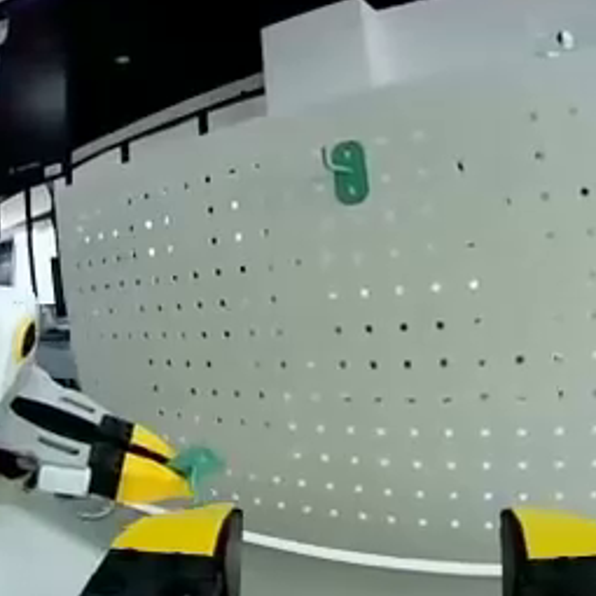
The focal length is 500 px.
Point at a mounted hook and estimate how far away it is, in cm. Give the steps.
Pixel: (347, 176)
Endpoints: (339, 141), (359, 201)
Apparent span = √((359 - 339)² + (201 - 141)²) = 63 px
Actual span ≈ 4.5 cm
Depth = focal length · actual span / apparent span = 500 · 4.5 / 63 = 35.7 cm
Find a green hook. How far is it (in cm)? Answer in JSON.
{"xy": [197, 461], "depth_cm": 27.9}
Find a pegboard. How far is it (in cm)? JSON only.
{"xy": [522, 337], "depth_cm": 30.5}
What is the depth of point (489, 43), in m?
2.570
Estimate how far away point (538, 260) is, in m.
0.296
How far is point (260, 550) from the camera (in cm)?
39.8
